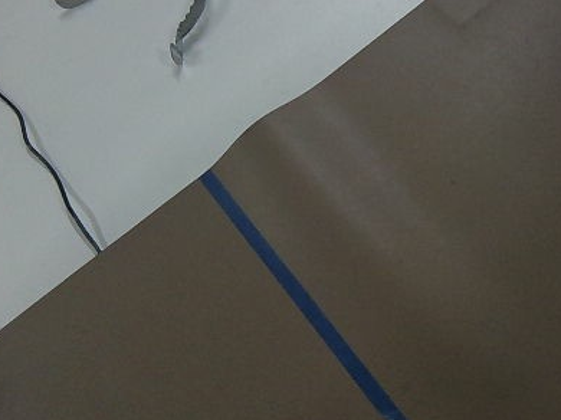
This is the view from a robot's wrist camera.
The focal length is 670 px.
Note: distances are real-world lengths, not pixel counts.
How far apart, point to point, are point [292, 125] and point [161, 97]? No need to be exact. 20 cm
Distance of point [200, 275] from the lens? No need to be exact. 44 cm
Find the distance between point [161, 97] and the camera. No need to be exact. 61 cm
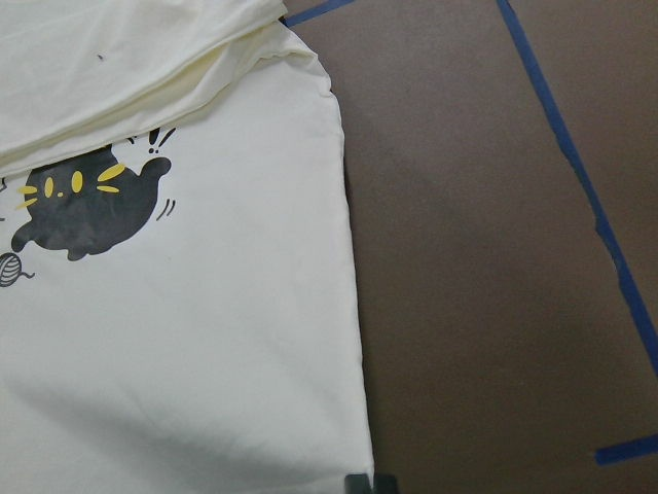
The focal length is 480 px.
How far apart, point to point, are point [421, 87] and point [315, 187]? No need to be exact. 12 cm
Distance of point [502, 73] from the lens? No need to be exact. 37 cm
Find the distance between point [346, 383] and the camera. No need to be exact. 33 cm
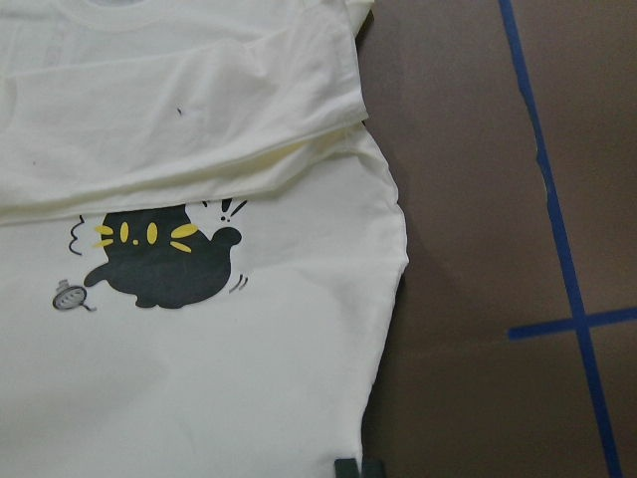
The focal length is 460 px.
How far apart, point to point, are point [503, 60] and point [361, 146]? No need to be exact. 14 cm
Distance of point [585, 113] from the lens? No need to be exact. 39 cm
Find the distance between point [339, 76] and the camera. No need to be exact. 42 cm
